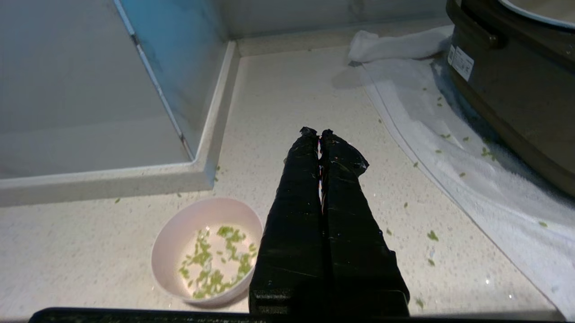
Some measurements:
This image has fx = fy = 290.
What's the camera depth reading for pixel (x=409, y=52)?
23.1in.
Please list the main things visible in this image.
Gripper, bowl, green bits, counter, white cloth, dark appliance
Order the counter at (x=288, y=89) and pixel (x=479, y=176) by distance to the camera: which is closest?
Pixel (x=479, y=176).
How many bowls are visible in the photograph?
There is one bowl visible.
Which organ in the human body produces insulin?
The pancreas
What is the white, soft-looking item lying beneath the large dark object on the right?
A cloth
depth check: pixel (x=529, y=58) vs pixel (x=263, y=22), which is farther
Pixel (x=263, y=22).
